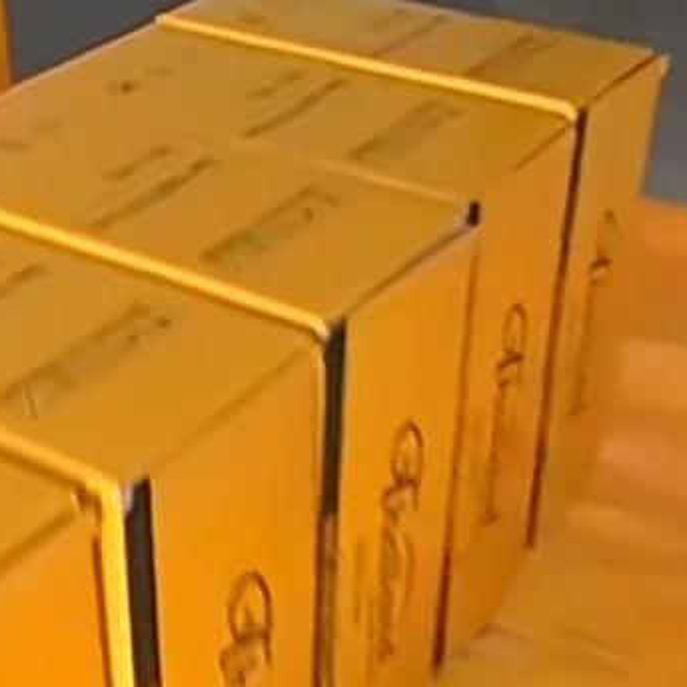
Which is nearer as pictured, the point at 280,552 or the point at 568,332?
the point at 280,552

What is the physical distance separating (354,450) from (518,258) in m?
0.113

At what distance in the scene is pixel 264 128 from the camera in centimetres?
49.2

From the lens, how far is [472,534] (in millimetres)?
530

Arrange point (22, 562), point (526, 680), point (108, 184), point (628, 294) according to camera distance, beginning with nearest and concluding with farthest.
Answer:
1. point (22, 562)
2. point (108, 184)
3. point (526, 680)
4. point (628, 294)

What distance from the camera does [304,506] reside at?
0.393 m

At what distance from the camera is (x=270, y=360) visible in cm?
36.9

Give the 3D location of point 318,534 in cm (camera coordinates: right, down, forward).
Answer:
(-0.7, 5.3, 40.5)

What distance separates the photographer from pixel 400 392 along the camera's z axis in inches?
16.61

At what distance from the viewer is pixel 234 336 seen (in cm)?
37.1

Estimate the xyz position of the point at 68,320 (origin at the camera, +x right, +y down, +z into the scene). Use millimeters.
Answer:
(-71, -6, 373)

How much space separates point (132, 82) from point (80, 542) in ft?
0.824

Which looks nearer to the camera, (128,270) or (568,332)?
(128,270)

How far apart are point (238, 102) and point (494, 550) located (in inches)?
7.65

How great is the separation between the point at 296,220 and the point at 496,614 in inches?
8.41

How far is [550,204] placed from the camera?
499 millimetres

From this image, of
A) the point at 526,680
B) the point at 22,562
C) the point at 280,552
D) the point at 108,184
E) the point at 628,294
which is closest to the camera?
the point at 22,562

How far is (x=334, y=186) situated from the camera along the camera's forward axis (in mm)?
442

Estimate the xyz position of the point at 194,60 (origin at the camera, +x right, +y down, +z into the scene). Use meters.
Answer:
(-0.055, -0.105, 0.543)

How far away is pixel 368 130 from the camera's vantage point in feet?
1.603

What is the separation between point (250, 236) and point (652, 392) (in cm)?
33.4

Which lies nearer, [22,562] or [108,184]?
[22,562]

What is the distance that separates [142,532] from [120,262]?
0.334 feet
